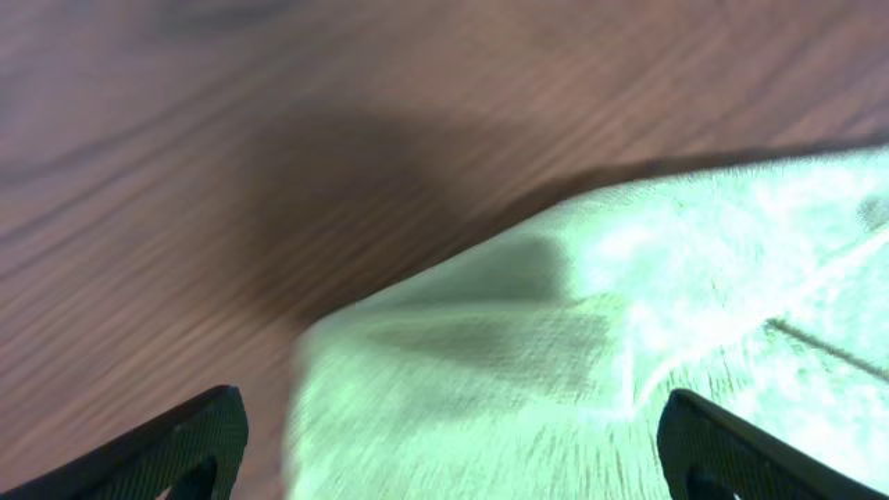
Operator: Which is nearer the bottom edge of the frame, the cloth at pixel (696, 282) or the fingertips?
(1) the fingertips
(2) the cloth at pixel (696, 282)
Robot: (1) the fingertips
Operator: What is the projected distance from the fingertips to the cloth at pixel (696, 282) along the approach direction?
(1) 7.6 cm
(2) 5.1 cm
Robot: (1) 7.6 cm
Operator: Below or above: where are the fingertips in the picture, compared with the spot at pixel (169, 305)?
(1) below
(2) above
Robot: (1) below
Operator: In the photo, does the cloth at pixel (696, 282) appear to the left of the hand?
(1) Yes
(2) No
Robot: (2) No
